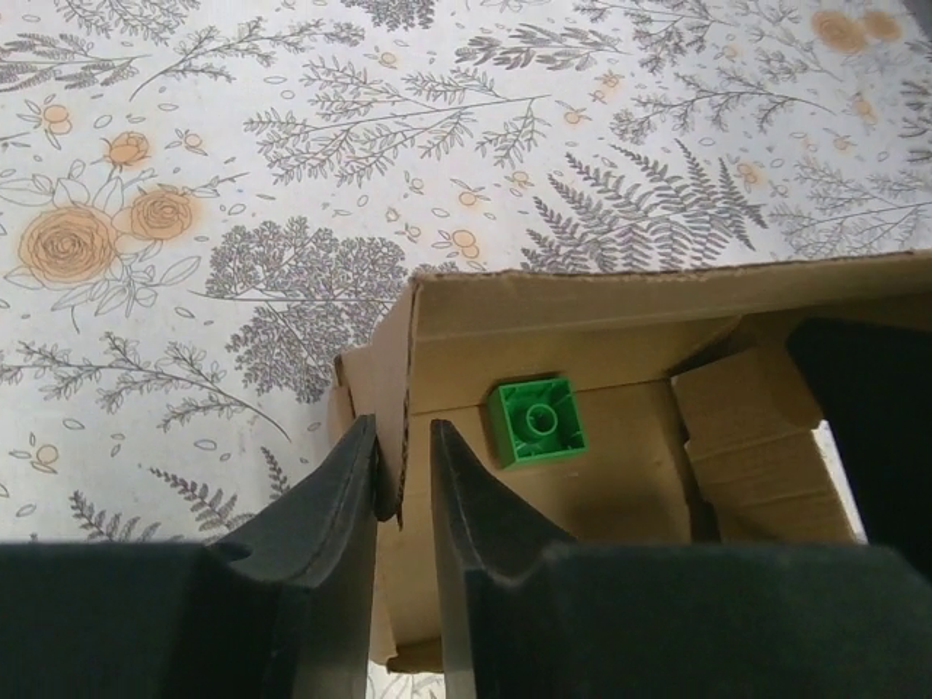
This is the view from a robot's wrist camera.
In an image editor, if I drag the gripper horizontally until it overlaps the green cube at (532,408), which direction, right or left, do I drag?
right
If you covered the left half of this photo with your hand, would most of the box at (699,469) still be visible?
yes
